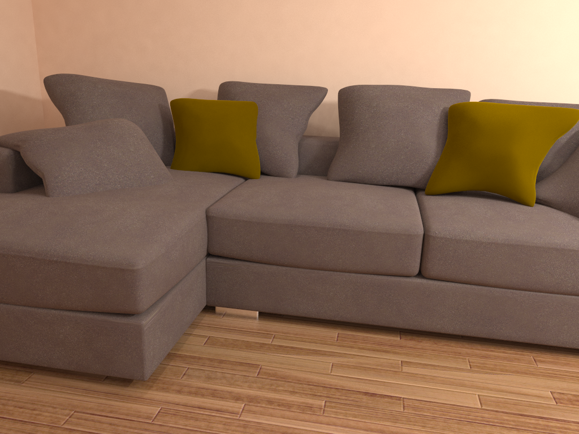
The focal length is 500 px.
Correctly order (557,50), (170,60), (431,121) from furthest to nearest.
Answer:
(170,60), (557,50), (431,121)

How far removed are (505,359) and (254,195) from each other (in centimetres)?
138

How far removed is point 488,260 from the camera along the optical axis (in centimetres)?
214

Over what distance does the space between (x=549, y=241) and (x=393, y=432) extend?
102 centimetres

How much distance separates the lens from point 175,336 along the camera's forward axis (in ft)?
6.86

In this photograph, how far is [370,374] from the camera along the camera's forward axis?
2.04 meters

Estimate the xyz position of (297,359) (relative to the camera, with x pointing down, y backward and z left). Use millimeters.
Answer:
(605, -2133, -32)

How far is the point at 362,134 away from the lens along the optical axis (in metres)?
2.88

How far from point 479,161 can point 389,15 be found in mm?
1320

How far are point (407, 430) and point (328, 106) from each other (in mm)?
2346

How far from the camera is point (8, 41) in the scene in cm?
352

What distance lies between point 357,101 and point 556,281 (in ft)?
4.76

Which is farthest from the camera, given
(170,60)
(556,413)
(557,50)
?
(170,60)

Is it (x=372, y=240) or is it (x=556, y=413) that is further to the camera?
(x=372, y=240)

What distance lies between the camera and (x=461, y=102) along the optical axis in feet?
9.53

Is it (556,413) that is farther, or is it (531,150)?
(531,150)

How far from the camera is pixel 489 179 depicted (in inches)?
99.0

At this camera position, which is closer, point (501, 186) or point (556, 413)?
point (556, 413)

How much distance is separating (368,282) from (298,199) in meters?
0.52

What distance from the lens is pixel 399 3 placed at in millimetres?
3253

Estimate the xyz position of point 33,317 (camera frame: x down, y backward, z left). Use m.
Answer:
(0.38, -1.87, 0.95)

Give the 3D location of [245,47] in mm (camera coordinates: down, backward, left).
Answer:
(-1186, -3511, 307)

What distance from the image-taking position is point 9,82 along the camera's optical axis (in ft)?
11.7
